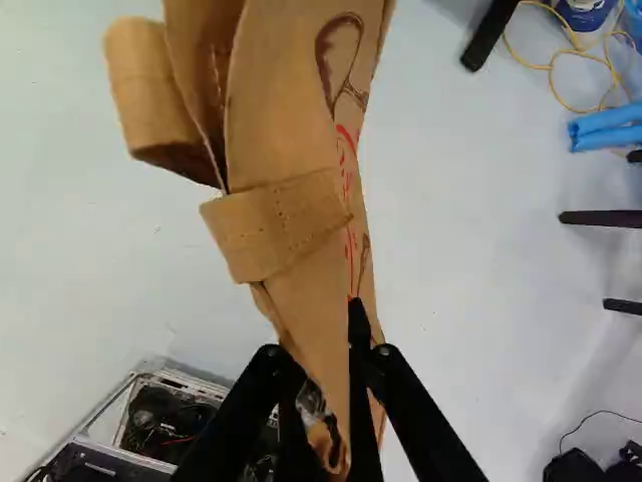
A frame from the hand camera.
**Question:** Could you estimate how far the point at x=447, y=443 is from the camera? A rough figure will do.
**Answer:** 0.08 m

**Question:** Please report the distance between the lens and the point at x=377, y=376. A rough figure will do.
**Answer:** 0.12 m

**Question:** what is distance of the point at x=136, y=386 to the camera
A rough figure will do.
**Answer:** 0.64 m

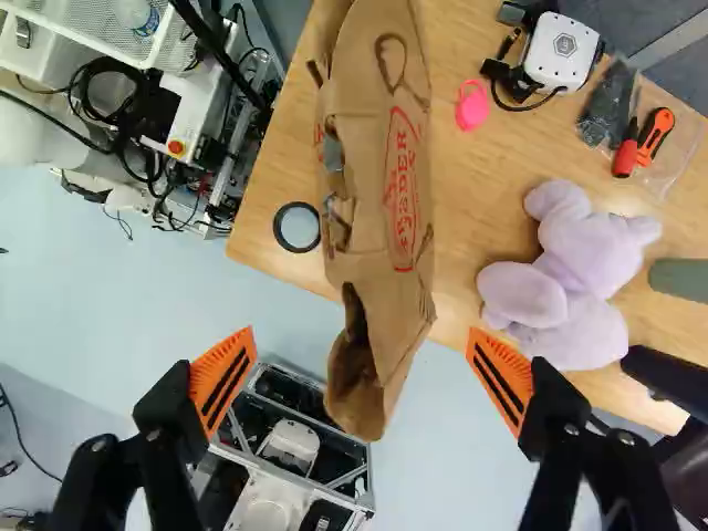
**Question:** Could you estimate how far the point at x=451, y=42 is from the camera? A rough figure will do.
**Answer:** 0.45 m

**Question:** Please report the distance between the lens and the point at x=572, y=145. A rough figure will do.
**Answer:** 0.47 m

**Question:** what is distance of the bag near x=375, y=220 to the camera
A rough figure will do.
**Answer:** 0.20 m

